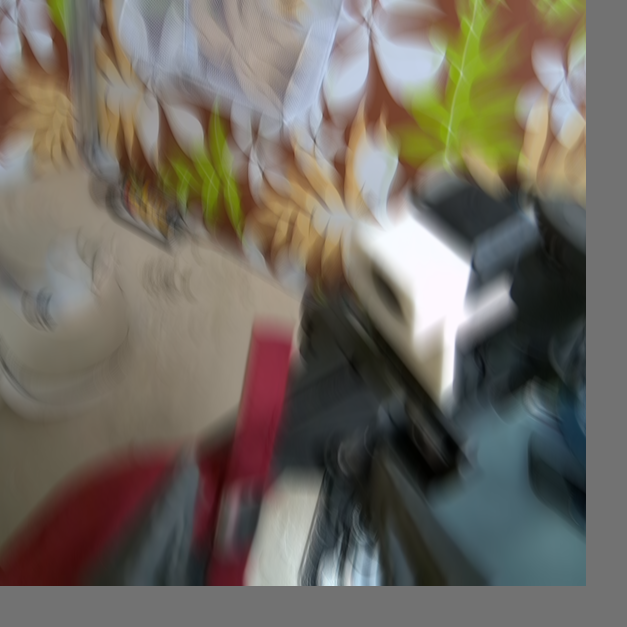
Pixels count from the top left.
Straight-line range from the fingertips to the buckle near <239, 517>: 1.7 inches.
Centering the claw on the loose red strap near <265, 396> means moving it 0.3 inches to the left and 0.0 inches up.
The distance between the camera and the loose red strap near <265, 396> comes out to 4.7 inches.
